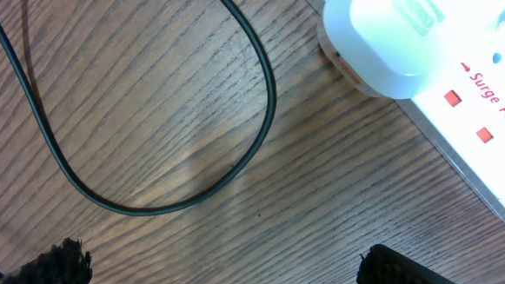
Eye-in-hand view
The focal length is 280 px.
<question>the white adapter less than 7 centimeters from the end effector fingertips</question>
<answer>No.</answer>
